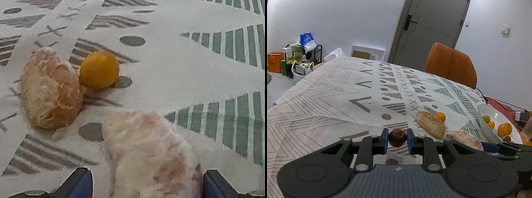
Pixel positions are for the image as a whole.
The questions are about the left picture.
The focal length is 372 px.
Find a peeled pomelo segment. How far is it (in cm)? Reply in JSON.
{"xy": [152, 188], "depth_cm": 12.8}
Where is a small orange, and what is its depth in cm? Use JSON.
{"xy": [99, 70], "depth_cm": 22.7}
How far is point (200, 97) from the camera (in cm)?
21.9
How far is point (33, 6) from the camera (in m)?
0.34
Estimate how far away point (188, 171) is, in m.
0.14
